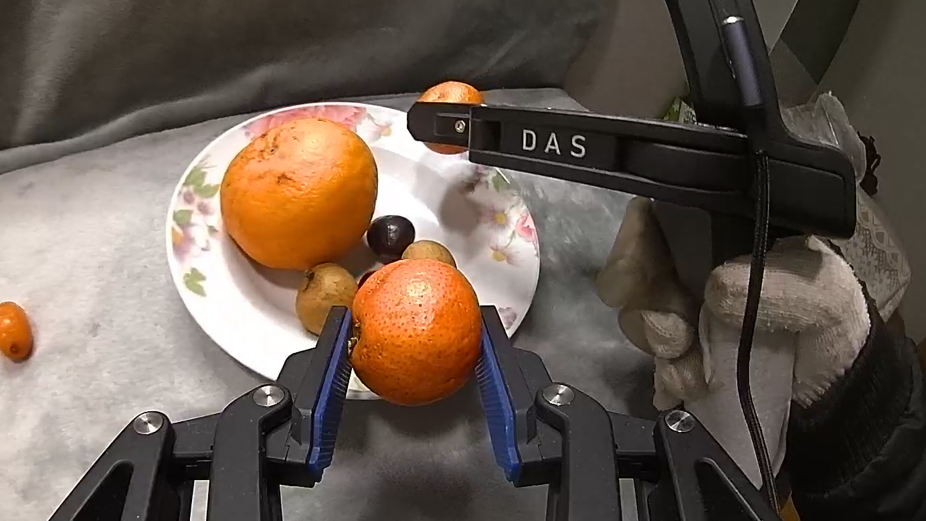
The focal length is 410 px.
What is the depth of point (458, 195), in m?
0.233
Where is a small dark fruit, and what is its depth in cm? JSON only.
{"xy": [389, 236], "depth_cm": 19.7}
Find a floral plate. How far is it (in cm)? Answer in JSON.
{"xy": [464, 205], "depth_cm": 22.9}
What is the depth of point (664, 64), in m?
0.518
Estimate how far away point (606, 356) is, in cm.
18.6
